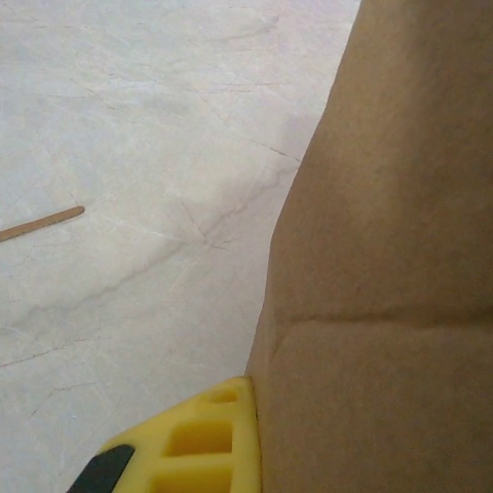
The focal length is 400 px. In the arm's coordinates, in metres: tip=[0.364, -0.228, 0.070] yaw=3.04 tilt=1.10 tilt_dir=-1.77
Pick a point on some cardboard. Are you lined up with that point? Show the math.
Cardboard: pixel (427, 353)
Where the gripper would land if lowered straight down: (270, 400)
Error right in the image ≈ 0.012 m
Error up in the image ≈ -0.008 m (measured parallel to the ground, though from here the point appears above the landing spot)
Image right, in the arm's axes = (cos(yaw), sin(yaw)) = (cos(3.04), sin(3.04)) = (-0.995, 0.101)
Image up, in the arm's axes = (-sin(yaw), cos(yaw)) = (-0.101, -0.995)
Move = error right × image right + error up × image up = 0.012 × (-0.995, 0.101) + (-0.008) × (-0.101, -0.995) = (-0.011, 0.009) m
New position = tip + move = (0.364, -0.228) + (-0.011, 0.009) = (0.353, -0.219) m
Length of the move = √((-0.011)² + 0.009²) = 0.014 m
Lined up (within 0.02 m)? 0.014 < 0.02, so yes
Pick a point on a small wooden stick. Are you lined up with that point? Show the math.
Small wooden stick: pixel (25, 228)
Where the gripper would land if lowered straight down: (270, 400)
Error right in the image ≈ -0.092 m
Error up in the image ≈ 0.079 m
Image right, in the arm's axes = (cos(yaw), sin(yaw)) = (cos(3.04), sin(3.04)) = (-0.995, 0.101)
Image up, in the arm's axes = (-sin(yaw), cos(yaw)) = (-0.101, -0.995)
Move = error right × image right + error up × image up = -0.092 × (-0.995, 0.101) + 0.079 × (-0.101, -0.995) = (0.084, -0.088) m
New position = tip + move = (0.364, -0.228) + (0.084, -0.088) = (0.448, -0.316) m
Length of the move = √(0.084² + (-0.088)²) = 0.122 m
Lined up (within 0.02 m)? 0.122 ≥ 0.02, so no
